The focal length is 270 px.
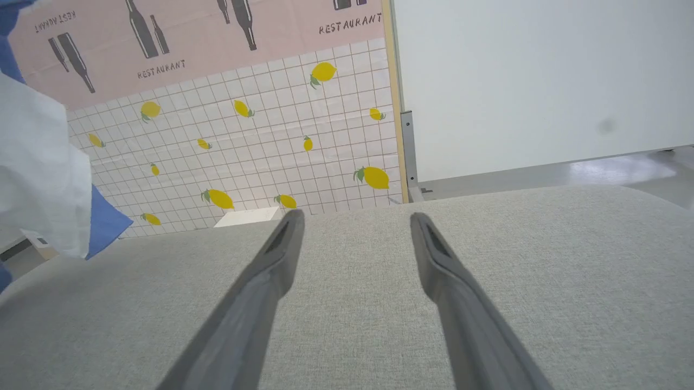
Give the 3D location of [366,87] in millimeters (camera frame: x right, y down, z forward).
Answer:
(58, -317, 794)

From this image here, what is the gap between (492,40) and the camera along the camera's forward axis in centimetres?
85.7

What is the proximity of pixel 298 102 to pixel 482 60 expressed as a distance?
2.071ft

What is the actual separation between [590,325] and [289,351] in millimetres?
236

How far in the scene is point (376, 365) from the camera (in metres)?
0.196

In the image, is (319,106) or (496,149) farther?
(496,149)

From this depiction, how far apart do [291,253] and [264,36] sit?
840 millimetres

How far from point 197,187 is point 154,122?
0.259m

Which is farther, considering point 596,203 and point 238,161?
point 238,161

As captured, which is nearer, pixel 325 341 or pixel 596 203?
pixel 325 341

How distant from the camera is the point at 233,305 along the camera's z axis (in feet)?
0.214

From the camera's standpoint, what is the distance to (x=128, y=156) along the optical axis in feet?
3.158

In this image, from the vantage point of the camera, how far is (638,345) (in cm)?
17.7

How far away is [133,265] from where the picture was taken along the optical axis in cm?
39.2

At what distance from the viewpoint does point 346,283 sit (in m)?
0.276

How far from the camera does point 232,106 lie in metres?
0.850

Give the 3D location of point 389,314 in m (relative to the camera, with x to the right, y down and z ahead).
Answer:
(0.037, 0.106, 0.232)
